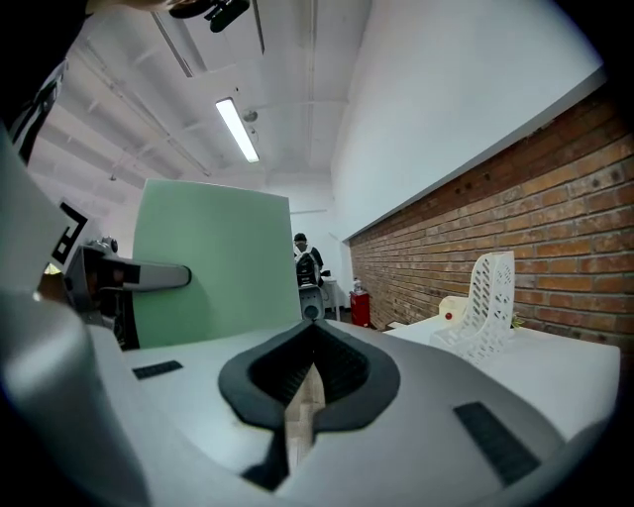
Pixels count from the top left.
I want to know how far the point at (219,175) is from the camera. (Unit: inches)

119.0

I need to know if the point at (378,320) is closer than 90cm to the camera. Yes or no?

no

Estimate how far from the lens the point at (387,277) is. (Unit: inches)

59.4

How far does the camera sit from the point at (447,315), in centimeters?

48.3

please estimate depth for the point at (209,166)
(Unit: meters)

2.810

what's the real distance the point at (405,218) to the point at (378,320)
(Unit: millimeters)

1342

